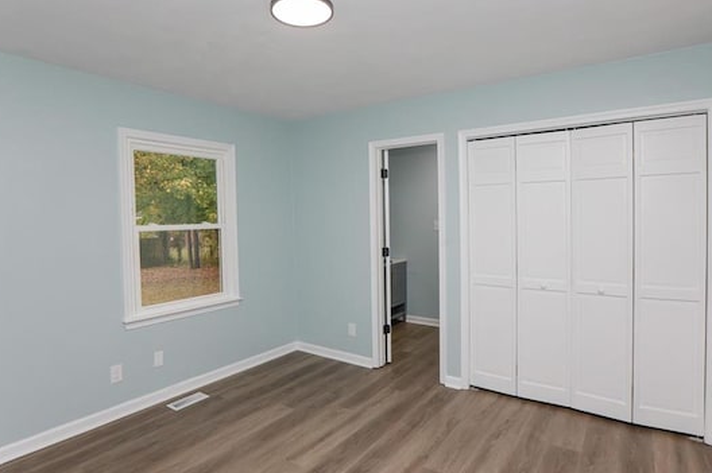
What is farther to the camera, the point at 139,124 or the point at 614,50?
the point at 139,124

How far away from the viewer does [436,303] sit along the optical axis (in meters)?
5.64

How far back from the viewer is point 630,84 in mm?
2781

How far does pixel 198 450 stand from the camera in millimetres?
2815

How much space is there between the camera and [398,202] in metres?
5.85

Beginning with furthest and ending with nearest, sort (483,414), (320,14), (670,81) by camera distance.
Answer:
(483,414), (670,81), (320,14)

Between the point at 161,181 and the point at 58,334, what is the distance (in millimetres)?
1345

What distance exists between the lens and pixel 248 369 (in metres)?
4.20

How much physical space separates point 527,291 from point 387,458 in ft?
5.22

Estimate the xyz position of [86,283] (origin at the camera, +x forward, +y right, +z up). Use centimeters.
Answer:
(309, -188, -33)

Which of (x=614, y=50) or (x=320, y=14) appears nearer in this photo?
(x=320, y=14)

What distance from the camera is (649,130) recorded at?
275cm

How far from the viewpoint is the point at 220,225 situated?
13.5 feet

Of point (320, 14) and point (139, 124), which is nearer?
point (320, 14)

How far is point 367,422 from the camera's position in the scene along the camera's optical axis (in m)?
3.13

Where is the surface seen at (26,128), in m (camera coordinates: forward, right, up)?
(2.77, -2.09, 0.69)

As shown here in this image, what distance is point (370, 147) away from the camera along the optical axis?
4.06m

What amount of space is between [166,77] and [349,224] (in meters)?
2.03

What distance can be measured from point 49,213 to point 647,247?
13.0ft

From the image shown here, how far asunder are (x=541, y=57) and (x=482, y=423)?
99.4 inches

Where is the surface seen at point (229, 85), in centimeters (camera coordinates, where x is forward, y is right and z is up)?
(334, -98, 118)

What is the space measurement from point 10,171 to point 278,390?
2.48 m

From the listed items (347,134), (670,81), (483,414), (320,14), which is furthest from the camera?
(347,134)
